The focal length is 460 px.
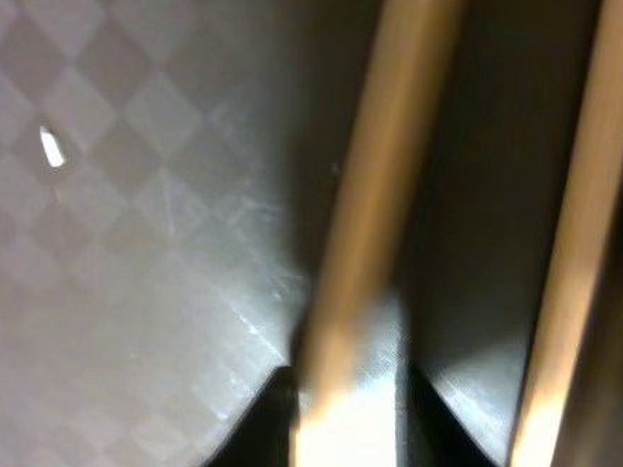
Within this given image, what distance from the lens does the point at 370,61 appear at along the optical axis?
0.08m

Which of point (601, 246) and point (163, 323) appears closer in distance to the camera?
point (601, 246)

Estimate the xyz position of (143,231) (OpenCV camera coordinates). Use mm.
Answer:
(-35, 0, 100)

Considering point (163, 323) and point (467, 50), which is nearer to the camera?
point (467, 50)

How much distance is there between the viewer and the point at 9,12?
0.293ft

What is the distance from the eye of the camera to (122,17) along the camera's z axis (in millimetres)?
85

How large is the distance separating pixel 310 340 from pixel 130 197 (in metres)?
0.05

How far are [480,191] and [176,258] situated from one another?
0.06m

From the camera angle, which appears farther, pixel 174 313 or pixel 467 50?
pixel 174 313

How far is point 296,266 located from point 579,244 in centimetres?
5.3

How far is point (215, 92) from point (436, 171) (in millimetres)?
42

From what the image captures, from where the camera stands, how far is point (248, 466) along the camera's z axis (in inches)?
2.50

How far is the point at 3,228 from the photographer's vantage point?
0.354 ft

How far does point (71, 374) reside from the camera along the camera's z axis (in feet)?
0.39

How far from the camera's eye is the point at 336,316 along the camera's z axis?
9.3cm

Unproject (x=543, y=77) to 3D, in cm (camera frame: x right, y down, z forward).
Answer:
(3.7, -2.5, 7.0)

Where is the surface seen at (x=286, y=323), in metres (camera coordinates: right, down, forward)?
(-0.005, 0.019, 0.099)

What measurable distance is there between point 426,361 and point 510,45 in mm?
62

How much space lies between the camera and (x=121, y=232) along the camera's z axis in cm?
10.1

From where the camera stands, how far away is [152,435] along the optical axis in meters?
0.12

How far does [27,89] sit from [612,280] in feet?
0.38
